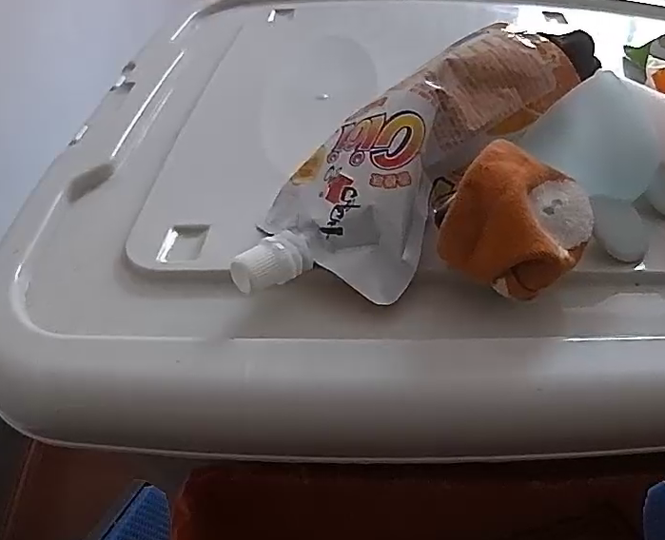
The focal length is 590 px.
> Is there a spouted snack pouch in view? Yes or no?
yes
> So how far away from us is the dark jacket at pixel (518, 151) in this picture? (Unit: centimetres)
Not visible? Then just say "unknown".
unknown
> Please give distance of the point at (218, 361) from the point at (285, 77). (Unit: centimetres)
24.1 cm
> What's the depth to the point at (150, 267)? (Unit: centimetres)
24.6 cm
